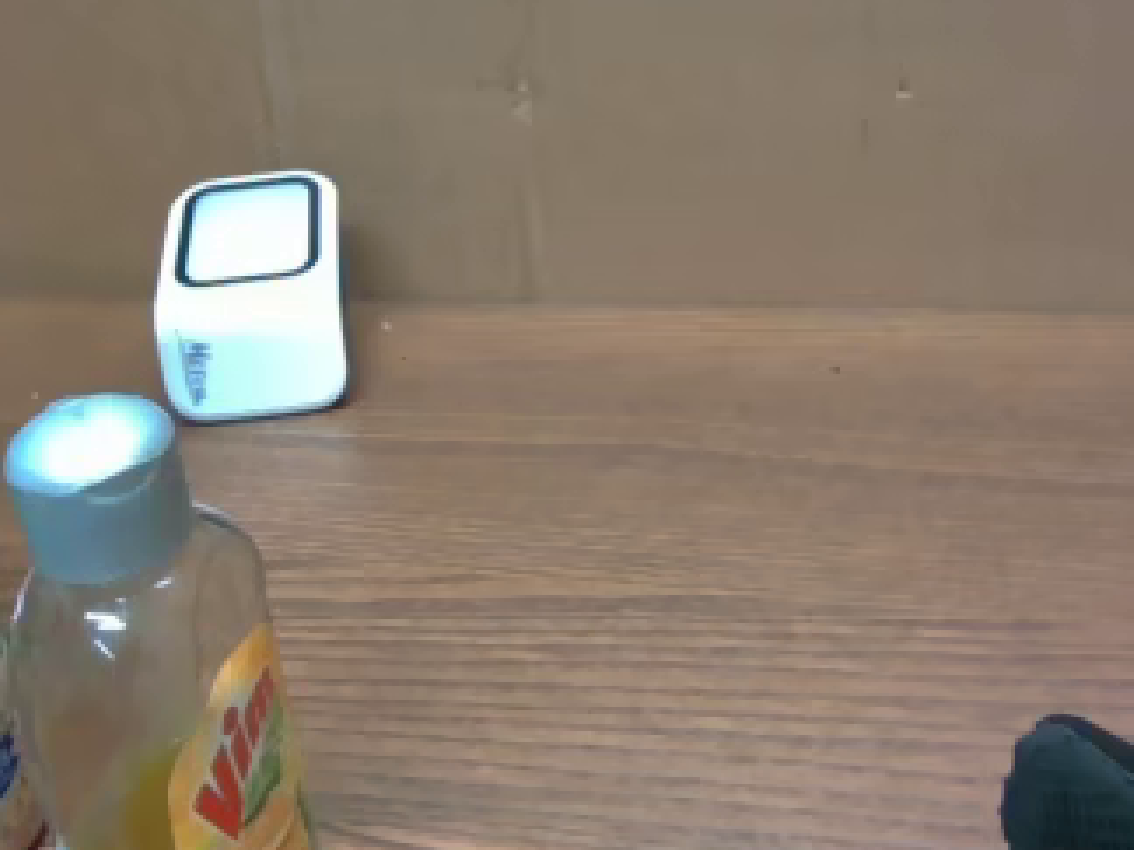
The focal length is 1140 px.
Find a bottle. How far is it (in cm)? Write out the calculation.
Position in the image: (145, 666)
Opposite edges: (19, 736), (281, 673)
Apparent size = sqrt((281 - 19)**2 + (736 - 673)**2) = 269 px
Actual size ~ 5.2 cm
Distance = focal length * actual size / apparent size = 1140 * 5.2 / 269 = 22.0 cm
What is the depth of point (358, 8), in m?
0.613
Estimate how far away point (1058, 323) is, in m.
0.563
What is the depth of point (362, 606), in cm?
41.6
